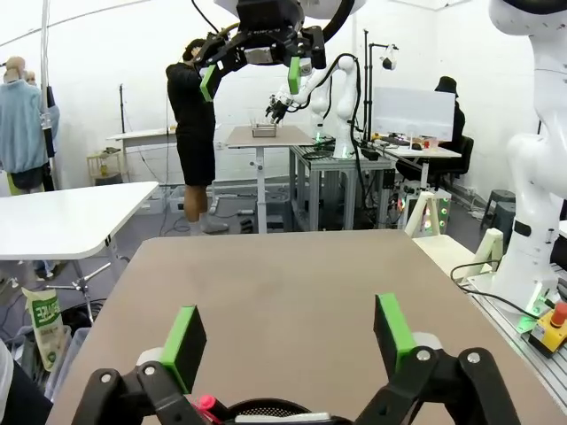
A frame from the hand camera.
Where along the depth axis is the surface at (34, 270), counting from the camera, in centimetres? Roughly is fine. It's roughly 215 cm from the lens.
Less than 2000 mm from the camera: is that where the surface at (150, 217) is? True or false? False.
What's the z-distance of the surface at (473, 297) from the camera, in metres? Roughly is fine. It's 0.68 m away.
